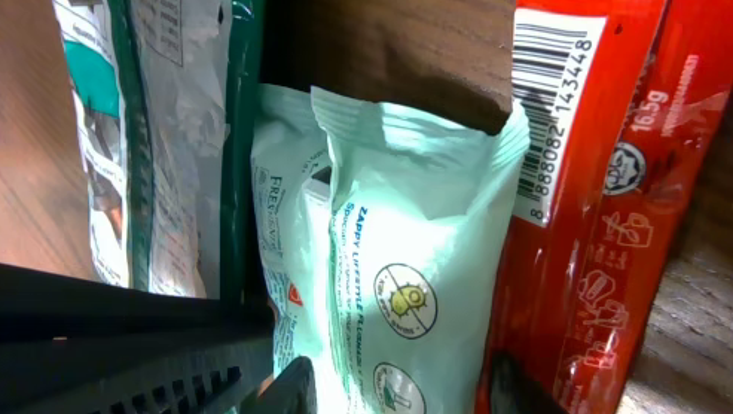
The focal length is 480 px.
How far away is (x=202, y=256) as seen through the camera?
16.1 centimetres

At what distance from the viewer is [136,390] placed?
4.87 inches

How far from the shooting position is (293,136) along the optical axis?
4.73 inches

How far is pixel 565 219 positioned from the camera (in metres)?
0.077

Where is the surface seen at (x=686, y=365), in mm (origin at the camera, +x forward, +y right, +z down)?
(79, 55, 27)

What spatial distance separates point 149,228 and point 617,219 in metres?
0.168

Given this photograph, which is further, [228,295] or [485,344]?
[228,295]

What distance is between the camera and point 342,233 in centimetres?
9.7

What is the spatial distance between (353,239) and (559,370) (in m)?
0.046

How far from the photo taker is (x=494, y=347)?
0.092 m

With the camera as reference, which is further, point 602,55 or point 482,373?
point 482,373

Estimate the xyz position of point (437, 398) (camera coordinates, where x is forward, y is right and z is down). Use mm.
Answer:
(93, 14, 38)

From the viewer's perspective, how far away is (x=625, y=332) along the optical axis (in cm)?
7.9

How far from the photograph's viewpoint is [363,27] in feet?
0.354

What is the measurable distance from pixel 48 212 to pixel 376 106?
31.3 cm

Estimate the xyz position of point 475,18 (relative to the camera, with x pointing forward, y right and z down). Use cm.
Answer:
(9.0, 2.0, -3.5)

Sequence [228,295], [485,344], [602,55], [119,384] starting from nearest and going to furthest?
[602,55], [485,344], [119,384], [228,295]

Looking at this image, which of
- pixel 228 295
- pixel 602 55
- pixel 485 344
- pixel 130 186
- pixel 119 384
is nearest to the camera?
pixel 602 55

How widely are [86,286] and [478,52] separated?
11.6 cm

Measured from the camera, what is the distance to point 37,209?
1.128ft

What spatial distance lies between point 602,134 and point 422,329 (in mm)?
47

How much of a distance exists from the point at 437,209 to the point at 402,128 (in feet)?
0.065

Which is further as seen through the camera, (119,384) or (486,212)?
(119,384)
